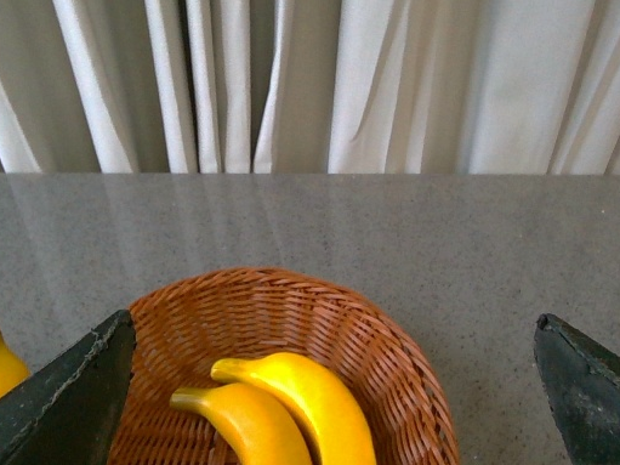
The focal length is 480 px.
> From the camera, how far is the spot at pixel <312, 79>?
approximately 22.7 inches
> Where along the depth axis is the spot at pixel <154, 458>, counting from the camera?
approximately 12.3 inches
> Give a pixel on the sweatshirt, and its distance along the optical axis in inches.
The camera can't see the sweatshirt from here.
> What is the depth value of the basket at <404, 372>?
approximately 12.3 inches
